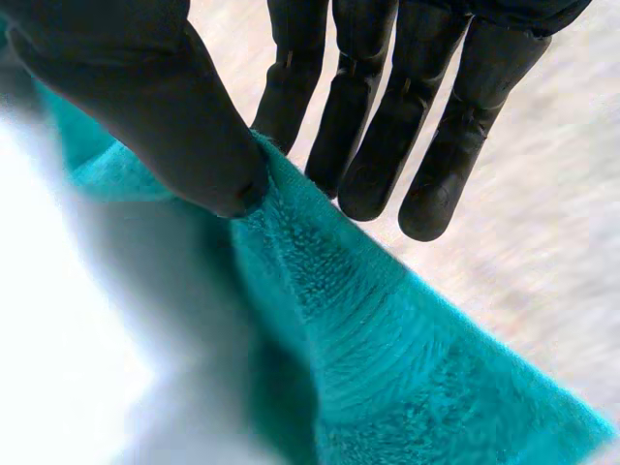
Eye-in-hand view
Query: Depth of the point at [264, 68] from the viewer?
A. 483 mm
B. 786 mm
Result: B. 786 mm
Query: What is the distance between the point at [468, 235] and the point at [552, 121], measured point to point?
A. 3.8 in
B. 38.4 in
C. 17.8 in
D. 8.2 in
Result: D. 8.2 in
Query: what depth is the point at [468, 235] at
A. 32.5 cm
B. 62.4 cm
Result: B. 62.4 cm
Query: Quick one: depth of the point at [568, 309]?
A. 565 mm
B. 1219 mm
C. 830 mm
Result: A. 565 mm
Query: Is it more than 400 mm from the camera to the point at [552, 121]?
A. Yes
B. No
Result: A. Yes
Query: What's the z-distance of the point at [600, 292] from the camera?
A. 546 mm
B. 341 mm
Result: A. 546 mm
